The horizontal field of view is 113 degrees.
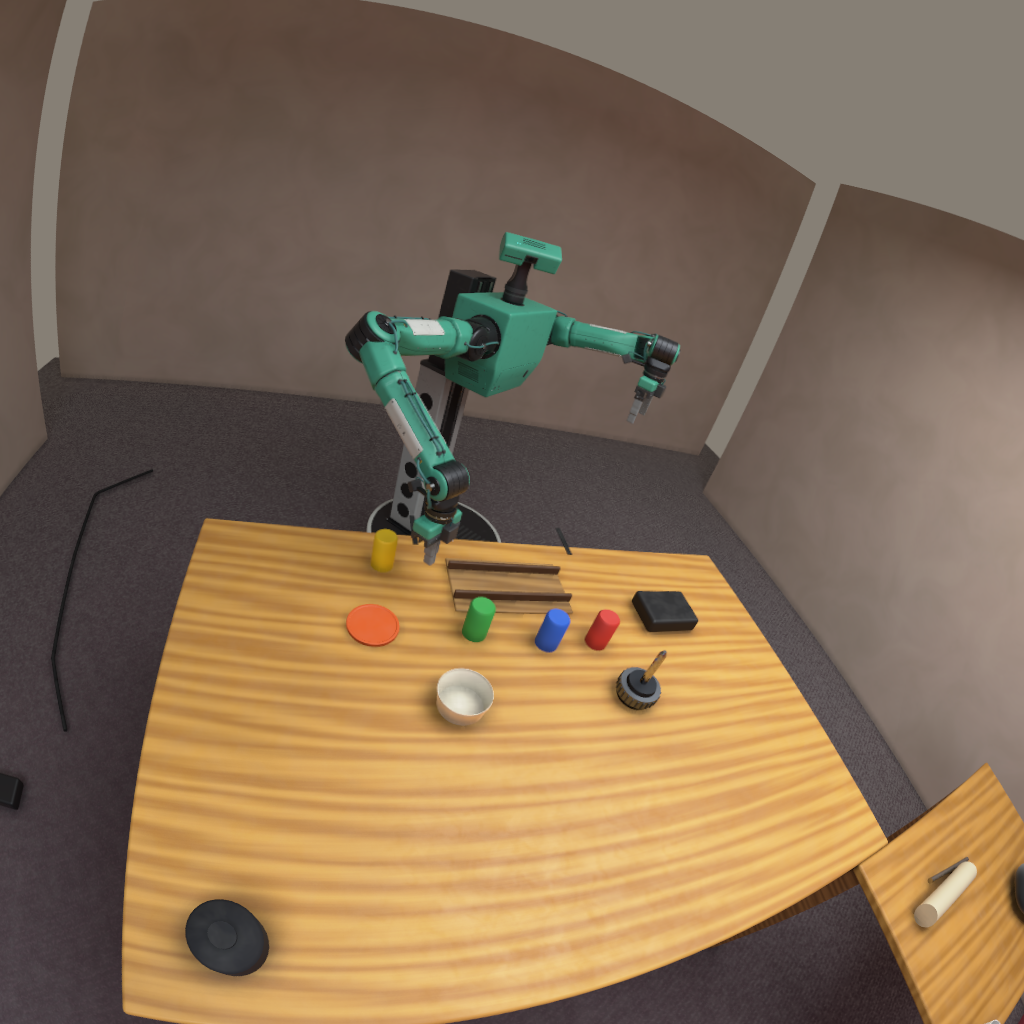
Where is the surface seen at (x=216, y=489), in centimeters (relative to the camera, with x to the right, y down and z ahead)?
(-149.8, -11.4, 233.3)

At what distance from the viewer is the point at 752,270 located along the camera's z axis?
138.60 inches

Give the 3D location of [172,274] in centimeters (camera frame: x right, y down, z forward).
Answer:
(-219.7, -153.7, 260.4)

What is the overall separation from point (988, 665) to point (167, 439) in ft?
14.785

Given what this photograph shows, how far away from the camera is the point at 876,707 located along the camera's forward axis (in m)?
2.229

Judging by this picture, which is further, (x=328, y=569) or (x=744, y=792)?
(x=328, y=569)

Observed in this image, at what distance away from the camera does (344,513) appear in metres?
2.490

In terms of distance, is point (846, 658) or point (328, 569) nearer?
point (328, 569)

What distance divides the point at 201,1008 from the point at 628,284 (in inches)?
158.63

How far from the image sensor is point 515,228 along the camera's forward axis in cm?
302.4

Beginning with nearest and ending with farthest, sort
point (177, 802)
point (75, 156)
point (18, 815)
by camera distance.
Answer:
point (177, 802), point (18, 815), point (75, 156)

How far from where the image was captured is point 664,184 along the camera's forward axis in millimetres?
2993

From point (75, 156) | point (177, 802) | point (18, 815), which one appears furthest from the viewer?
point (75, 156)

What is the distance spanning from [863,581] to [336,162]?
394.4cm

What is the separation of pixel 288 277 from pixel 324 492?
149.4 cm

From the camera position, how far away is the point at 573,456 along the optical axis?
147.44 inches

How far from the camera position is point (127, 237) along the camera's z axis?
2.347m

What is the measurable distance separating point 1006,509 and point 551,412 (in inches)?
124.28

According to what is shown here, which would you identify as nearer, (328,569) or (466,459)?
(328,569)

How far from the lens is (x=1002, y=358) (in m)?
1.645

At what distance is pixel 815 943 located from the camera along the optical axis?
46.52 inches

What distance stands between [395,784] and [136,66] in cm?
387.5

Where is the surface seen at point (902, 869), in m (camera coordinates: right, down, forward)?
(0.936, 0.857, 0.775)
